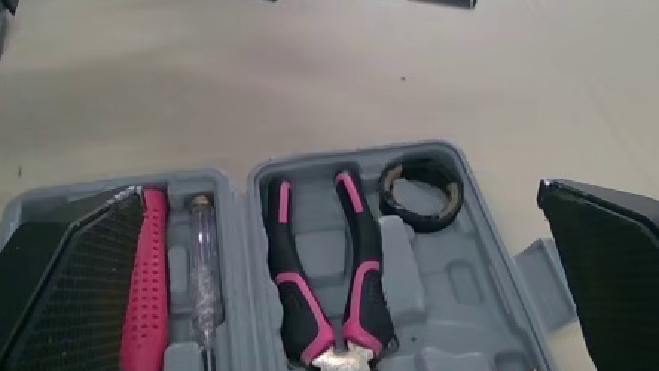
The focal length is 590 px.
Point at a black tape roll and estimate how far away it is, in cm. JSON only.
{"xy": [427, 172], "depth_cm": 31.7}
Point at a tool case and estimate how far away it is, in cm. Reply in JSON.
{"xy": [473, 309], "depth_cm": 27.3}
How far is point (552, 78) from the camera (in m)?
0.408
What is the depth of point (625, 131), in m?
0.373
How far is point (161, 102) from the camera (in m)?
0.399
